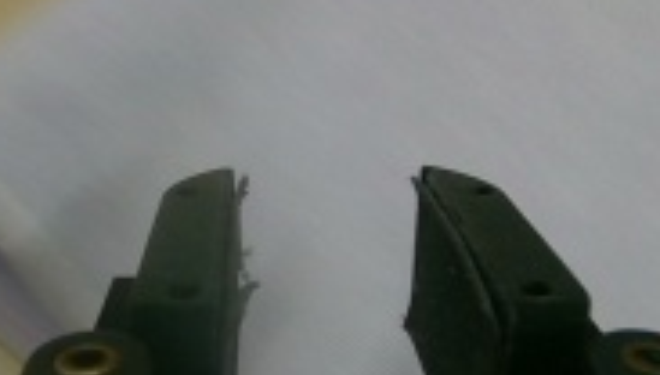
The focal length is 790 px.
The image puts pixel (416, 99) at a depth of 22.4cm.
The distance of pixel (283, 290) from the cloth at (571, 23) is about 14.7cm.
Looking at pixel (279, 315) and the cloth at (571, 23), what sits nearer the lens is pixel (279, 315).
Of the pair pixel (283, 290) and pixel (604, 355), the one farther out is pixel (283, 290).
Pixel (463, 37) and pixel (167, 319) sit about 18.8cm from each other.
Of pixel (167, 319) and pixel (463, 37), the one with the larger depth is pixel (463, 37).
